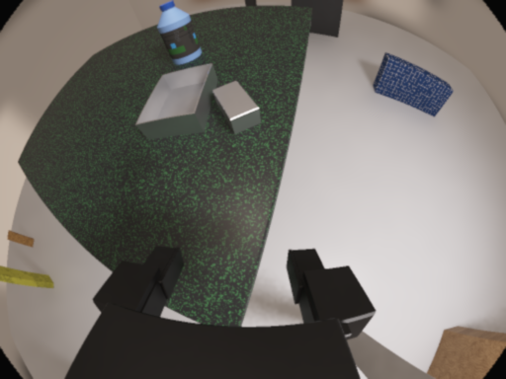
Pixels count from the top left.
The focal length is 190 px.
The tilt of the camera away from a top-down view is 23°.
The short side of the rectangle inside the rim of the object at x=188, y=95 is 3 in.
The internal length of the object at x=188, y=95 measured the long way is 4 in.
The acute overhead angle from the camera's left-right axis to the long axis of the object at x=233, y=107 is 64°.
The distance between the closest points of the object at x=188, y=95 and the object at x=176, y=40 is 4 in.
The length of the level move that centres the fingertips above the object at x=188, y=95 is 9 in.
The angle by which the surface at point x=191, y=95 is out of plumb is 90°.
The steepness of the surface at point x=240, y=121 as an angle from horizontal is 89°.
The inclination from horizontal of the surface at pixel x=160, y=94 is 90°.
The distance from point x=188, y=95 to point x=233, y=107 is 5 in.
